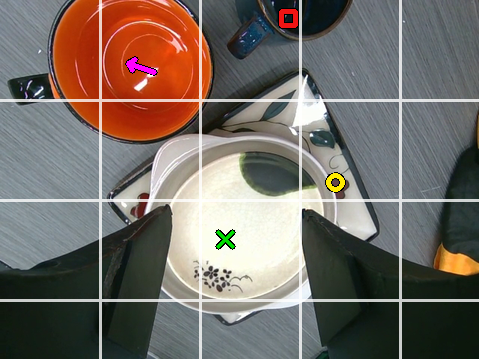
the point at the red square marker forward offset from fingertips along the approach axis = 17 centimeters
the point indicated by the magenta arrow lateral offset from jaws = 9 centimeters left
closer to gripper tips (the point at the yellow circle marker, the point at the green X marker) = the point at the green X marker
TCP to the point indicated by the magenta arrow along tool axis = 13 centimeters
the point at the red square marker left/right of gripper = right
